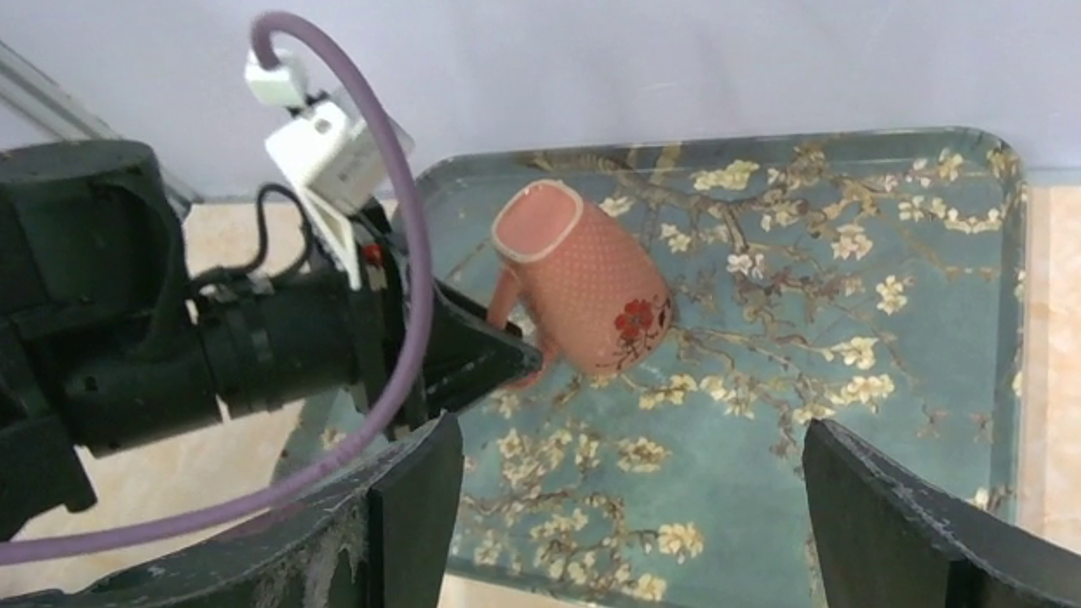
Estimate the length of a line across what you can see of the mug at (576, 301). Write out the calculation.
Real size ≈ 11.6 cm
Edges: (527, 186), (607, 373)
Apparent size = √((607 - 527)² + (373 - 186)²) = 203 px
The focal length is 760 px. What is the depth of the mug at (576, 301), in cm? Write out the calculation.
Depth = focal length · real size / apparent size = 760 · 11.6 / 203 = 43.4 cm
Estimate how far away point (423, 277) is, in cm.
31.9
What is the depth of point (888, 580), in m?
0.100
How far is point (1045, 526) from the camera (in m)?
0.344
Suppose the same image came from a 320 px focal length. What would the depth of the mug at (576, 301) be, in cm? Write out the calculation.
Depth = focal length · real size / apparent size = 320 · 11.6 / 203 = 18.3 cm
